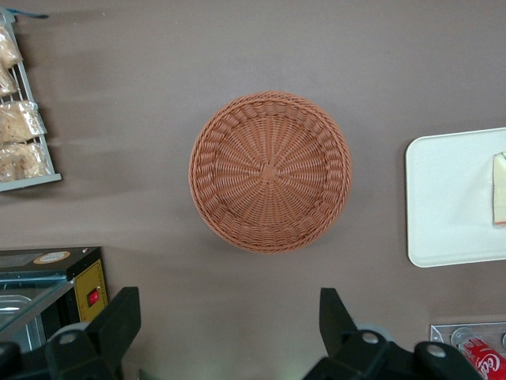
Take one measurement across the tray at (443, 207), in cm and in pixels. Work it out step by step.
Physical size ~ 26.6 cm
Opposite edges: (454, 133), (458, 264)
Size in pixels = sqrt((458 - 454)**2 + (264 - 133)**2) = 131 px
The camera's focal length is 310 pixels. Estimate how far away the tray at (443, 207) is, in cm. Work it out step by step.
Distance from the camera = focal length * physical size / size in pixels = 310 * 26.6 / 131 = 62.9 cm
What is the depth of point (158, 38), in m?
0.57
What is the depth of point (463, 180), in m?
0.60
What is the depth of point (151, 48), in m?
0.57
